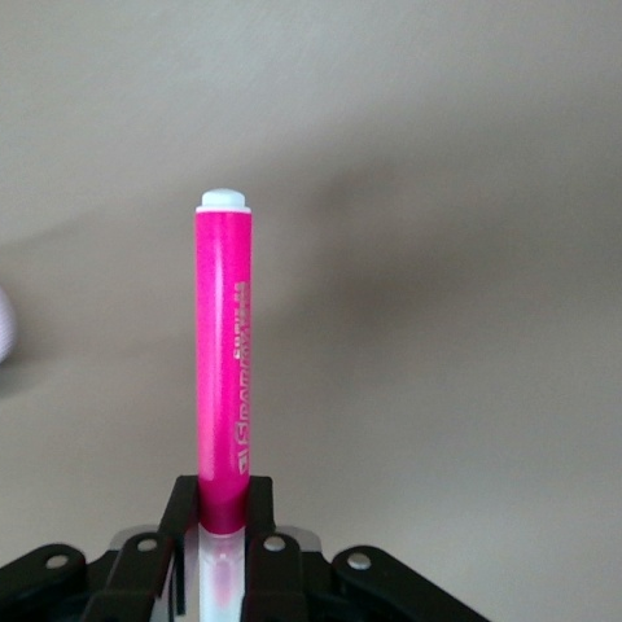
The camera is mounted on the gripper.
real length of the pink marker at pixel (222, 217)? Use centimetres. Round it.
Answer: Roughly 10 centimetres.
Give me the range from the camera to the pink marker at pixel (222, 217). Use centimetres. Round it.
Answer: Close to 12 centimetres.
